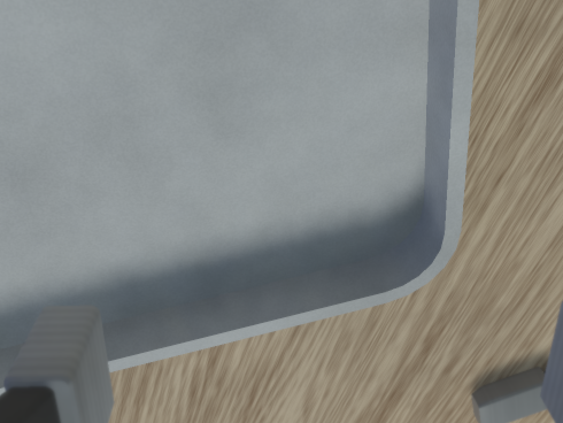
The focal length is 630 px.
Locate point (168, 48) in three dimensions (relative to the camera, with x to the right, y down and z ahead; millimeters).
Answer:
(-30, -42, 162)

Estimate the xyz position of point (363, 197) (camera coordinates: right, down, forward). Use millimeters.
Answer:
(27, -5, 209)

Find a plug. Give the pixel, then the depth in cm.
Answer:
(509, 398), 29.5 cm

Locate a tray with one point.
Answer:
(171, 132)

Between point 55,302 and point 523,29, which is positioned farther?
point 55,302

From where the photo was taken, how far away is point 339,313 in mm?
216

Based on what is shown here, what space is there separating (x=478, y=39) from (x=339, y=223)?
2.86 inches

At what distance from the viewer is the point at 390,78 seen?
0.600 feet

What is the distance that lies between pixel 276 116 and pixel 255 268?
0.060 metres

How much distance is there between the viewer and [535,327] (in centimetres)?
28.2

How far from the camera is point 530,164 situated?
0.220 meters

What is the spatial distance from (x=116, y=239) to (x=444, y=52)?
0.369ft

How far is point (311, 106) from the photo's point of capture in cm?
18.3

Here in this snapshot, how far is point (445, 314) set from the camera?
0.262 metres

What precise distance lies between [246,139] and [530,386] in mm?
195

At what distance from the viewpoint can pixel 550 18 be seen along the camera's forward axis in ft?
0.610

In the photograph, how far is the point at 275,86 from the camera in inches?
6.94

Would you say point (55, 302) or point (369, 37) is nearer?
point (369, 37)
